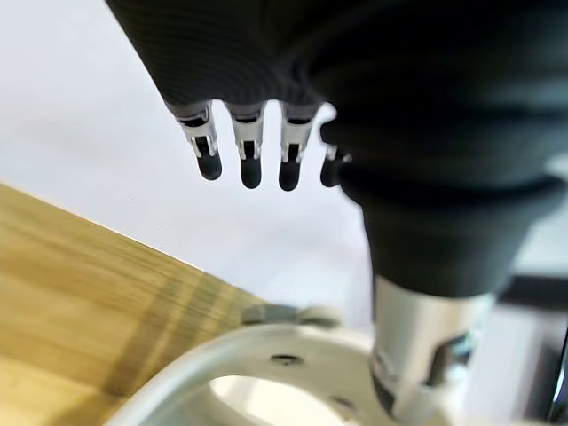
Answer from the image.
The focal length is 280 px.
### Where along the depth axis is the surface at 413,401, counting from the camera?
approx. 0.084 m

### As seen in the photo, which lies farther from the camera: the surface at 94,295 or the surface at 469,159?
the surface at 94,295

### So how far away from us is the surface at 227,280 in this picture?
approx. 0.162 m

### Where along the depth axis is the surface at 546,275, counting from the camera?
approx. 0.274 m

